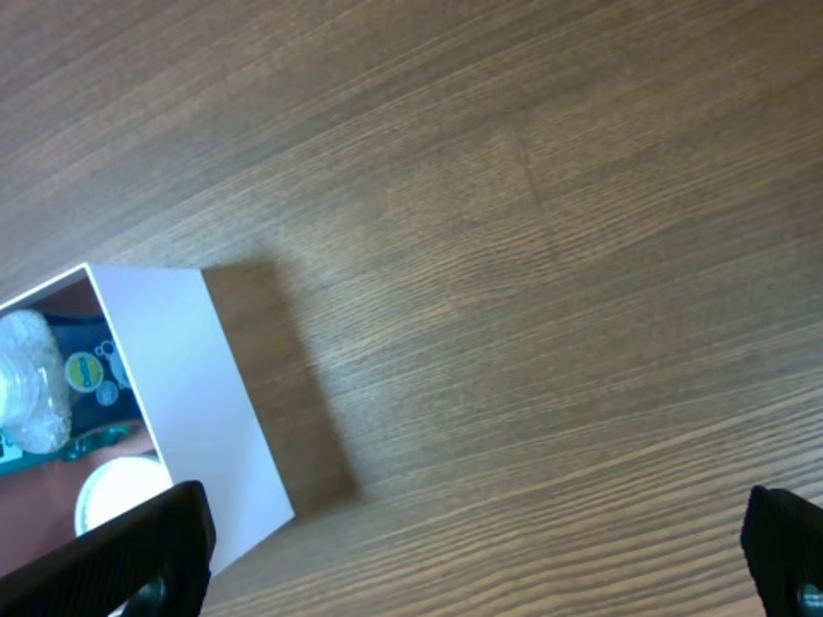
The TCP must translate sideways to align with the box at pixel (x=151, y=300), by 21.1 centimetres left.
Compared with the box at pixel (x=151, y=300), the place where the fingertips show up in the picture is lower.
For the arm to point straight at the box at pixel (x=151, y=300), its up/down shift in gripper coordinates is 6.7 centimetres down.
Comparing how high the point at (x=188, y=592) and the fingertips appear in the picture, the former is lower.
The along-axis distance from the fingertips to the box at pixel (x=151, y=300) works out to 23.8 centimetres.
